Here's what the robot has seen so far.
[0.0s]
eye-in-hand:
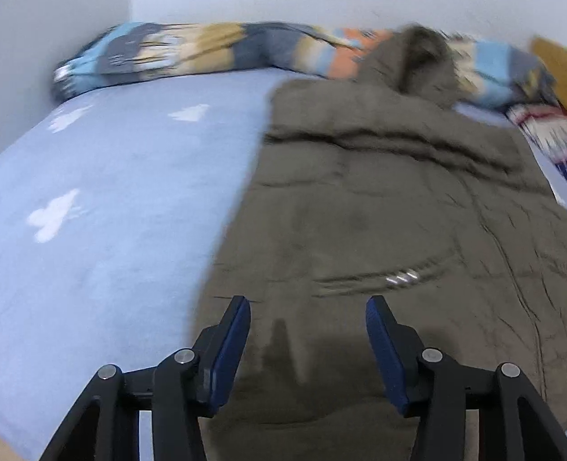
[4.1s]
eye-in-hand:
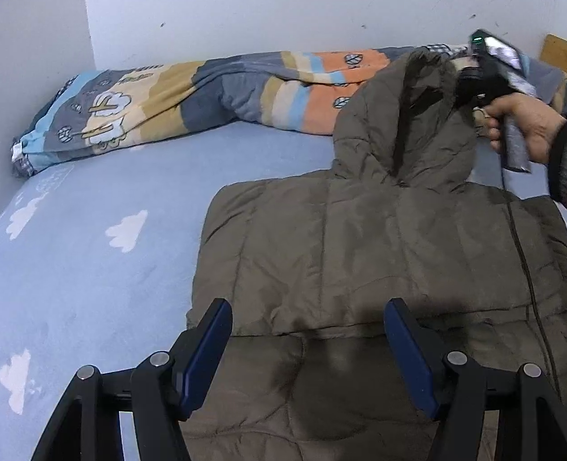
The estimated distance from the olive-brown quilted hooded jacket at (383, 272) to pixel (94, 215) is 46.5 centimeters.
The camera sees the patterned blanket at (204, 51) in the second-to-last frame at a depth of 60.9 centimeters.
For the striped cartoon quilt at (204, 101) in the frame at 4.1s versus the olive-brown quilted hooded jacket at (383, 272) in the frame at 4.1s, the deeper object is the striped cartoon quilt.
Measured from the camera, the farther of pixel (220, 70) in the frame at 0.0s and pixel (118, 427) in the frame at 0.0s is pixel (220, 70) in the frame at 0.0s.
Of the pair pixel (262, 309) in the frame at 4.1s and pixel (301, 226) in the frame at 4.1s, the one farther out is pixel (301, 226) in the frame at 4.1s.
